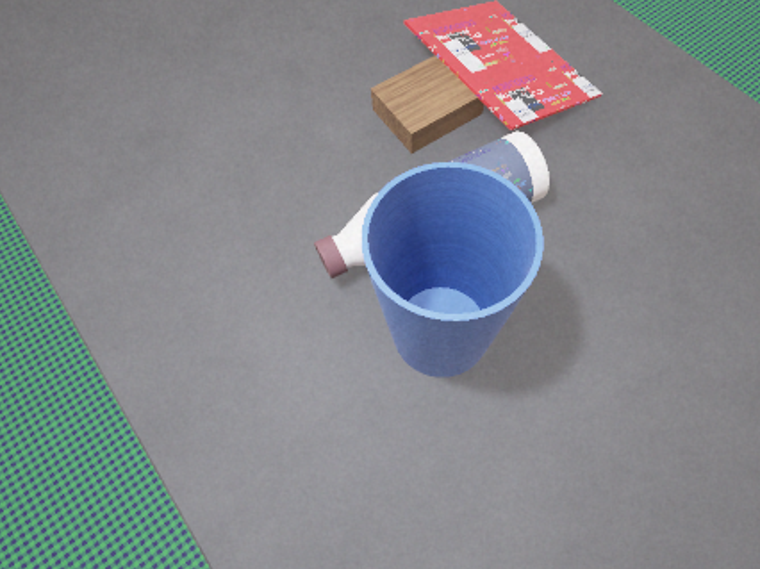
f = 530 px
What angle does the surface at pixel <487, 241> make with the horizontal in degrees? 86 deg
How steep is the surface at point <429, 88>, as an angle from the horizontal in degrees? 0 deg
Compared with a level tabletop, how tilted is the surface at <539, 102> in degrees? 14 deg
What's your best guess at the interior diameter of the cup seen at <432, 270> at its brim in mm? 87 millimetres
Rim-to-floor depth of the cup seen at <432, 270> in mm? 138 millimetres
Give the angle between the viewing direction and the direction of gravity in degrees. 25 deg
